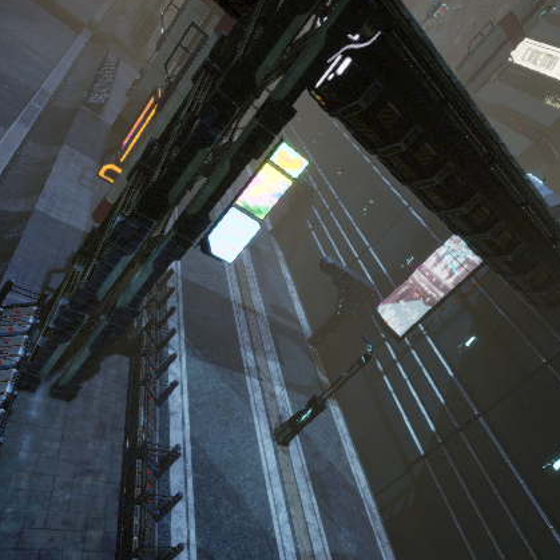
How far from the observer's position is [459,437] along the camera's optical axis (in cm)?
1536

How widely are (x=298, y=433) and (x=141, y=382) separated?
621 cm

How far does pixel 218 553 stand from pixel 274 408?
6721 mm

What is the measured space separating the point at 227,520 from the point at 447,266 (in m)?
14.0

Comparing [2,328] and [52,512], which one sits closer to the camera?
[52,512]

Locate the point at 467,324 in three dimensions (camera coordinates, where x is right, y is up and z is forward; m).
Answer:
(8.10, -1.91, 17.44)

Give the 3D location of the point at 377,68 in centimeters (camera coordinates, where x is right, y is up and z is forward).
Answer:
(192, 404, 827)

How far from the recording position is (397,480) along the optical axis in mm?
16888

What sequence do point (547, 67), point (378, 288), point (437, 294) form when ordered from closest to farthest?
point (437, 294) < point (378, 288) < point (547, 67)

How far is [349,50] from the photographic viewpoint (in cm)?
842

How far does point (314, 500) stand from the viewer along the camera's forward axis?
49.8 ft

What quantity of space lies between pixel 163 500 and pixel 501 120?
135 feet

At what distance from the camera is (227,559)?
11.5 metres

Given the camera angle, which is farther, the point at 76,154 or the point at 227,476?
the point at 76,154

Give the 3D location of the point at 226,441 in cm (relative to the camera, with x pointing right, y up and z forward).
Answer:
(-176, -556, 1475)

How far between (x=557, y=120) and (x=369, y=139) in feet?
103

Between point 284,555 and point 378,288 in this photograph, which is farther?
point 378,288

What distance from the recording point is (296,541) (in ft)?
43.7

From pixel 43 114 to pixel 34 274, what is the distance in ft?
50.2

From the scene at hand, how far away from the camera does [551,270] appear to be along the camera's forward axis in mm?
12747

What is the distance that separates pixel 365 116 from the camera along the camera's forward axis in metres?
9.00

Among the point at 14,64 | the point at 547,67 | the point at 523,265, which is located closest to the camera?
the point at 523,265

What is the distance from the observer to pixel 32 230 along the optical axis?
55.2ft
